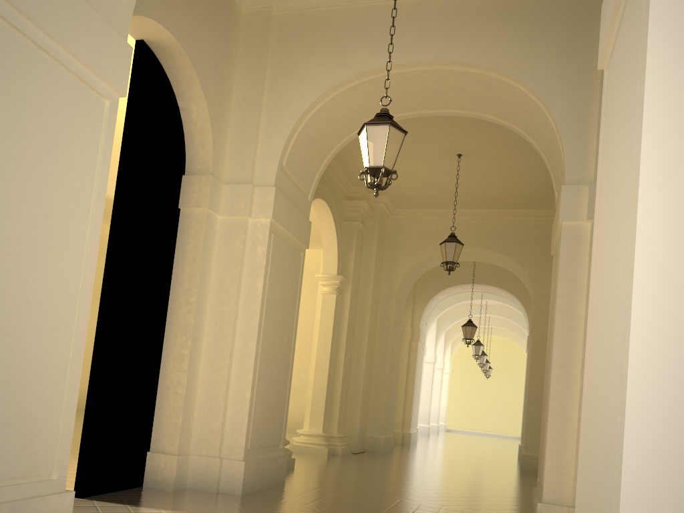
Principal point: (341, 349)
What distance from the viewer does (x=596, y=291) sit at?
10.7 feet

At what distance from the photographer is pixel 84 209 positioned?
14.5ft

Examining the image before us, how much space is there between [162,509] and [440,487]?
17.3ft

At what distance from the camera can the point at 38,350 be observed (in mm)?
4094

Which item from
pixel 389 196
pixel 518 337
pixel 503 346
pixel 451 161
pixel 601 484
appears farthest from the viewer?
pixel 503 346

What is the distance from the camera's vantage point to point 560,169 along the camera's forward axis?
718 centimetres

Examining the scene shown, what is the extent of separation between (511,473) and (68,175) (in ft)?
39.2

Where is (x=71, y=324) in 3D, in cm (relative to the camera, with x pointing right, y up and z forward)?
(-203, 19, 438)

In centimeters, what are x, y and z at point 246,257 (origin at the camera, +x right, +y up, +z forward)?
(-125, 122, 771)

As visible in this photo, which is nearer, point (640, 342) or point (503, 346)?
point (640, 342)

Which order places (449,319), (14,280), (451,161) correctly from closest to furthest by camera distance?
(14,280) < (451,161) < (449,319)

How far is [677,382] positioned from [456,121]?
9.67 m

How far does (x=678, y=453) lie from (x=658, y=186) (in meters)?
1.00

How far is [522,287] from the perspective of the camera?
761 inches

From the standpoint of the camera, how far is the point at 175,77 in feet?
23.4

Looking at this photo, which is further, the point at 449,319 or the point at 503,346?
the point at 503,346

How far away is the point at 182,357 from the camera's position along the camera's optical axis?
7354 millimetres

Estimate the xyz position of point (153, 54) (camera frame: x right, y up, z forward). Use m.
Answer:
(-2.20, 3.45, 6.83)

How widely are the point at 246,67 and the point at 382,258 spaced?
27.6 feet

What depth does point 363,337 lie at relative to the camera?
14.9 metres

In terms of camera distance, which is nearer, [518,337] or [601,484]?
[601,484]

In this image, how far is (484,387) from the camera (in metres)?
40.8

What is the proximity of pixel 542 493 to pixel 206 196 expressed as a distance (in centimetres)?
542
